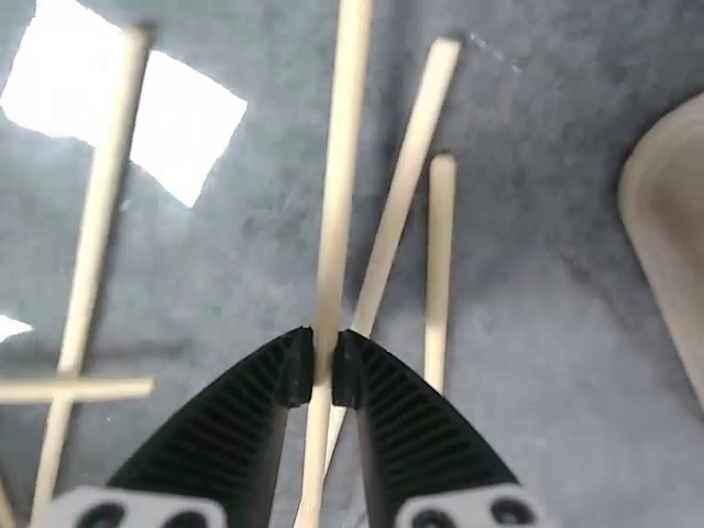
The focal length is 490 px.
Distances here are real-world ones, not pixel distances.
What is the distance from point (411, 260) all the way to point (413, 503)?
64 millimetres

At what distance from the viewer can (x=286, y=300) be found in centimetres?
13.5

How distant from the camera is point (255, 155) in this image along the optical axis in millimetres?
114

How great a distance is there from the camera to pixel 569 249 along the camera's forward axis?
12.6 centimetres

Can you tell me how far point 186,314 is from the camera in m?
0.138

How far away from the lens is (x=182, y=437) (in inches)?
3.50

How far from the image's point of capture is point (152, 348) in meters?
0.144

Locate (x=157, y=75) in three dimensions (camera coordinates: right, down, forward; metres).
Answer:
(-0.043, -0.040, 0.105)

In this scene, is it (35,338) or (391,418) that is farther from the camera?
(35,338)

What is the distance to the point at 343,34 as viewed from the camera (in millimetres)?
100

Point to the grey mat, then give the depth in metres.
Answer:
(528, 363), 0.145 metres

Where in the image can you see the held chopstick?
(336, 209)

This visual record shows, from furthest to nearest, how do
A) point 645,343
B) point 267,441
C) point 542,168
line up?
1. point 645,343
2. point 542,168
3. point 267,441

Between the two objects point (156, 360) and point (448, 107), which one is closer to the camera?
point (448, 107)

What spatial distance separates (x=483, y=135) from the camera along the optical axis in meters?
0.111

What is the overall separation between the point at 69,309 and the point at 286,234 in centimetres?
6.4

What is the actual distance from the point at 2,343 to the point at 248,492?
0.108 metres

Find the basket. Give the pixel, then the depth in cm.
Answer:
(671, 209), 11.1 cm

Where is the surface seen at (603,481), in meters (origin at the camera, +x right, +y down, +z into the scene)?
(0.082, 0.074, 0.171)

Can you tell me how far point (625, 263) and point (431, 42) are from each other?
0.074m
